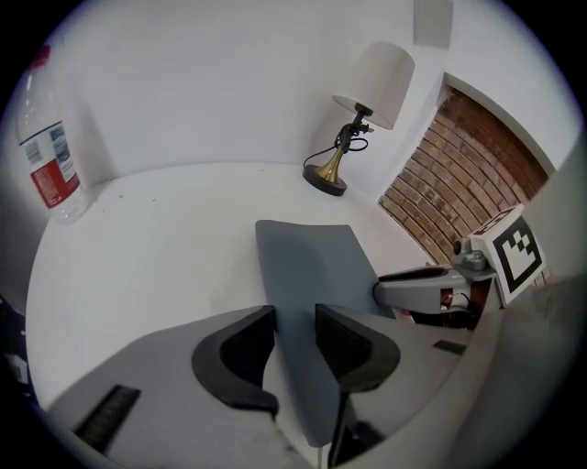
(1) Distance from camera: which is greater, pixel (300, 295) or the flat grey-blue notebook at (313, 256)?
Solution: The flat grey-blue notebook at (313, 256).
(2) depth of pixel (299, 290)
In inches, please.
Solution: Approx. 5.3in.
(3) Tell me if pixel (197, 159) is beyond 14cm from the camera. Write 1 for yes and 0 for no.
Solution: 1
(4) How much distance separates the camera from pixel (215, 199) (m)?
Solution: Approx. 0.188m.
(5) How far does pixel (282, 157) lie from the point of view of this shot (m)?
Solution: Approx. 0.359m.
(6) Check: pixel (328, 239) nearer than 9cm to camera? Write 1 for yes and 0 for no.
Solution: 0
